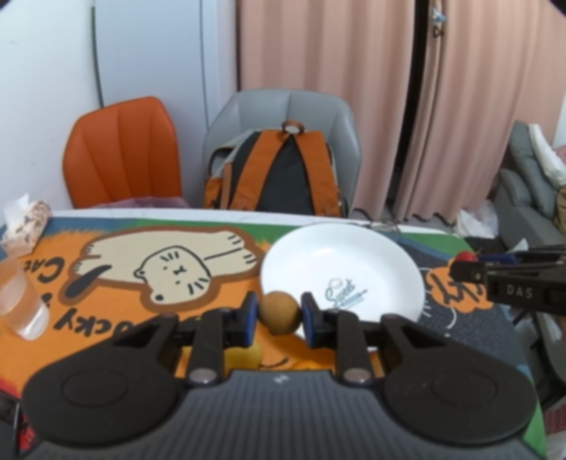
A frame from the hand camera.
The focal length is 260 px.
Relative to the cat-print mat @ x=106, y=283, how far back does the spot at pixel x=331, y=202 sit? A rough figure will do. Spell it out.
Three hundred twenty-four millimetres.
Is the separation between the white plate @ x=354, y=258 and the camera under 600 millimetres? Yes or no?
Yes.
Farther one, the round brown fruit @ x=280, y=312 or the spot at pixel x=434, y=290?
The spot at pixel x=434, y=290.
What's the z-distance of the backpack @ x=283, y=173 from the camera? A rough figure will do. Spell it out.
Six hundred sixty-six millimetres.
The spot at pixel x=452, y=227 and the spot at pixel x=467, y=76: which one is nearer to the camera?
The spot at pixel x=467, y=76.
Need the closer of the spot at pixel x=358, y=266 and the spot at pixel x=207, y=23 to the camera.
The spot at pixel x=358, y=266.
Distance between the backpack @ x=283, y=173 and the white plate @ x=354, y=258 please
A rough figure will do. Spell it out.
Three hundred sixty-five millimetres.
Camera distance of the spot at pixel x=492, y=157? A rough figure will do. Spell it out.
One thousand three hundred forty-one millimetres.
